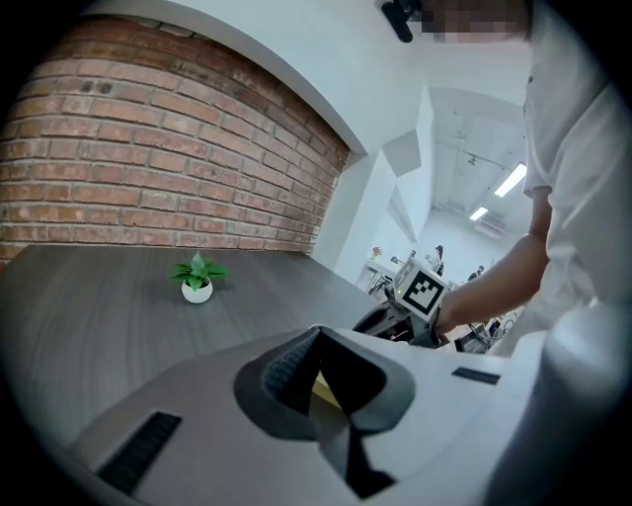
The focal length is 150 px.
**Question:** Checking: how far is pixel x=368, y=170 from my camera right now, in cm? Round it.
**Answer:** ~72 cm

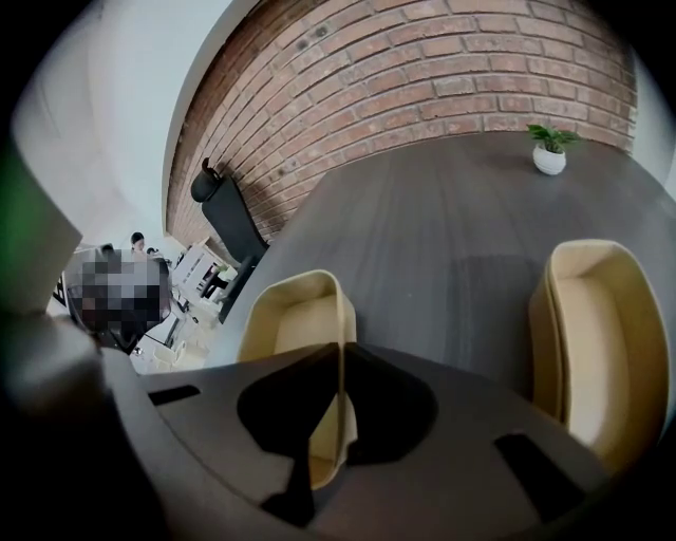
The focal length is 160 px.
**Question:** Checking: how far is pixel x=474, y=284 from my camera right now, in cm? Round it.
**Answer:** ~13 cm

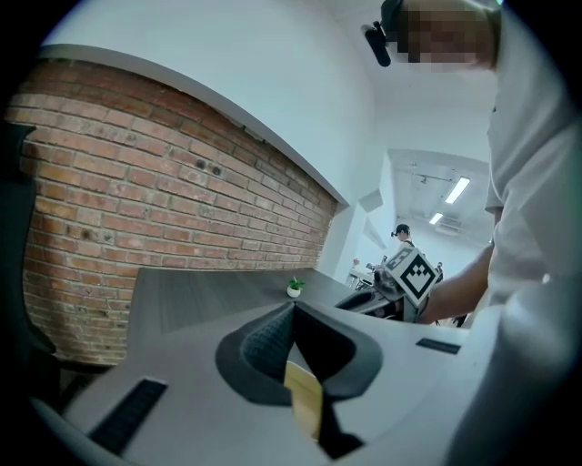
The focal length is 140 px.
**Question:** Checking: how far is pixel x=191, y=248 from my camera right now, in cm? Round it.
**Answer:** ~51 cm

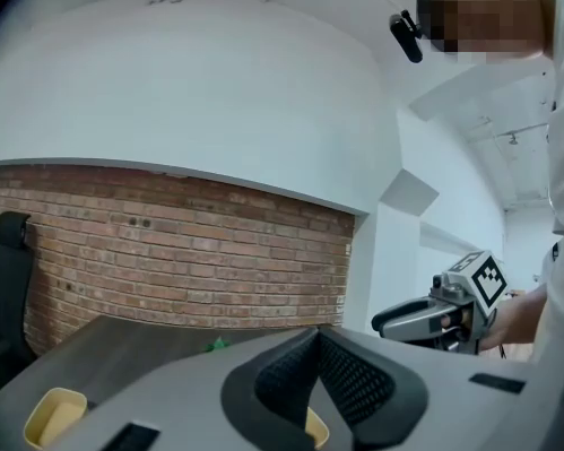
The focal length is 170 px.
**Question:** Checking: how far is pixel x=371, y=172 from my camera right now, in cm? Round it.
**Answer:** ~87 cm

